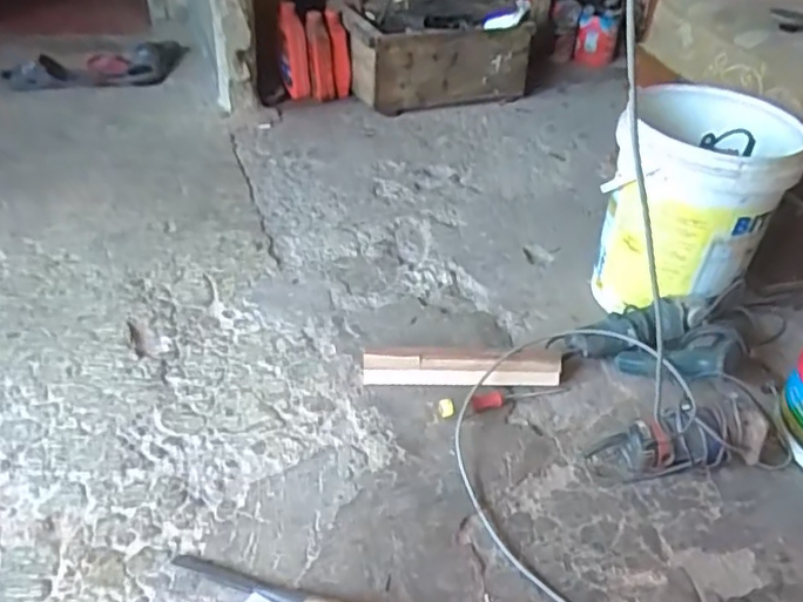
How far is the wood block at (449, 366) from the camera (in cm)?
115.0
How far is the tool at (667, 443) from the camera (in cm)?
104.4
